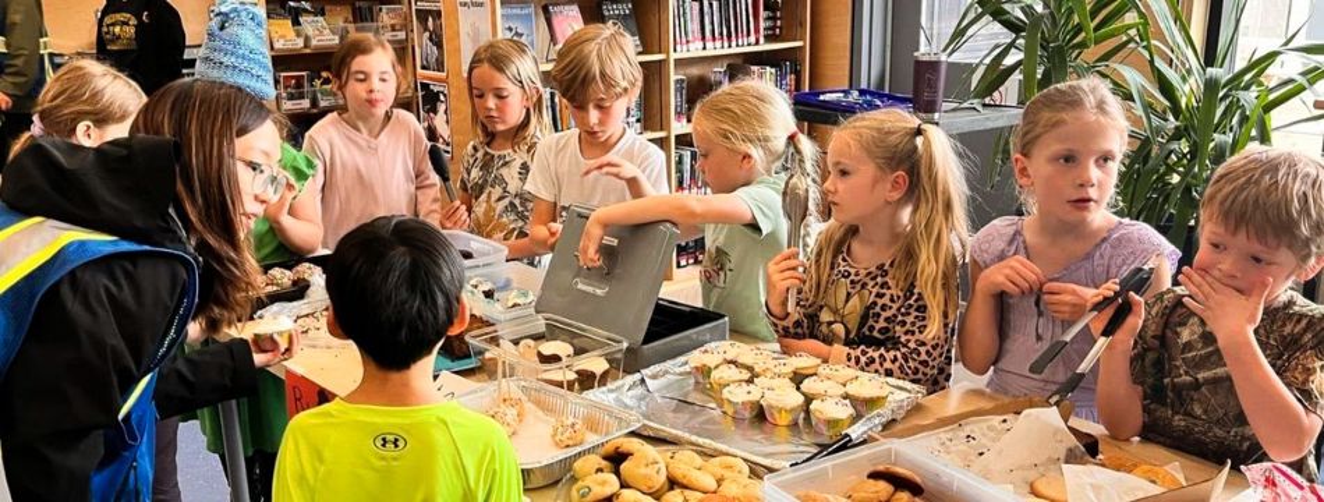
<question>Depth comparison between the foil baking tray near (721, 430) and the blue plastic crate: which is farther?</question>
<answer>The blue plastic crate.</answer>
<question>Depth comparison between the clear plastic container near (541, 331) and the black tongs near (1104, 336): which is farther?</question>
<answer>The clear plastic container.</answer>
<question>The foil baking tray near (721, 430), length end to end?</question>
<answer>1.4ft.</answer>
